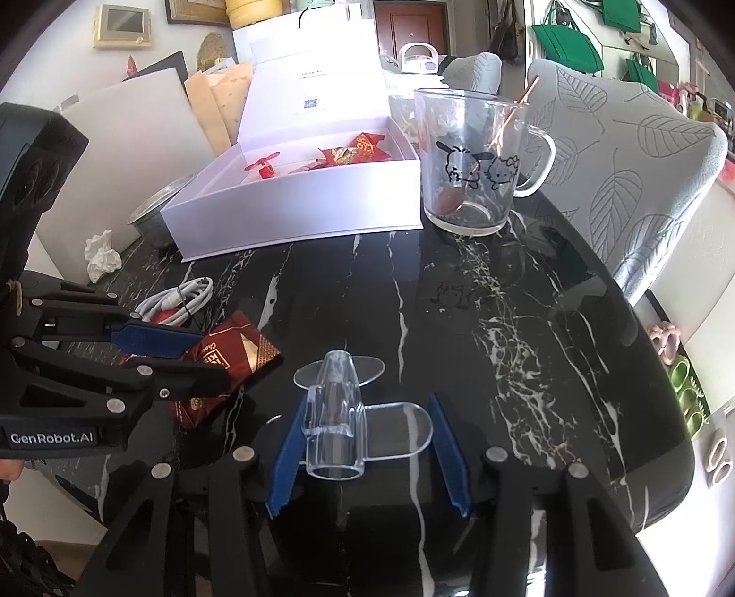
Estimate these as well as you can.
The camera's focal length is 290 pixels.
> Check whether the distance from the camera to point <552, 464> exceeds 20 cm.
No.
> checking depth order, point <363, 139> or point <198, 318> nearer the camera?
Point <198, 318>.
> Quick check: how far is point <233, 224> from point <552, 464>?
Roughly 26.7 cm.
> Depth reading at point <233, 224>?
Roughly 21.8 cm.
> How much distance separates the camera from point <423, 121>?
Roughly 17.1 cm.
